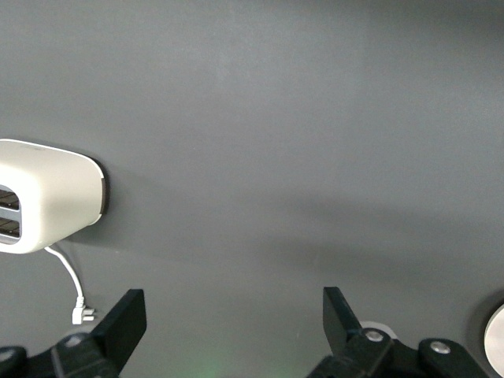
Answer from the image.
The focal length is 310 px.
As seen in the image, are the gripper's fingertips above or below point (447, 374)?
Above
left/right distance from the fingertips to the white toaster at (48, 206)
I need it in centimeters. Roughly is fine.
Left 28 centimeters
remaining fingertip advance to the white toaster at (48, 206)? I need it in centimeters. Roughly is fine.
27 centimeters
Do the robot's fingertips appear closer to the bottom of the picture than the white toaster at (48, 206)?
Yes
